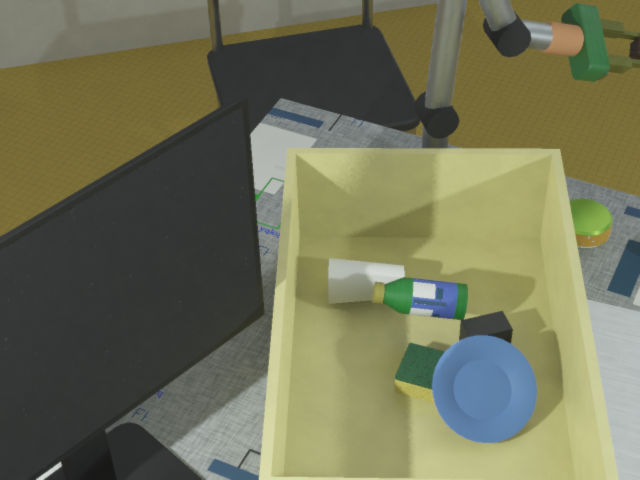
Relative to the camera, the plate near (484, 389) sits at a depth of 1.60 m.
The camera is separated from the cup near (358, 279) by 1.73 m.
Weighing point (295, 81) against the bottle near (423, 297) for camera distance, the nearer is the bottle near (423, 297).
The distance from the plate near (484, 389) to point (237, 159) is 0.48 m.
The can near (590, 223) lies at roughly 1.84 m from the camera.
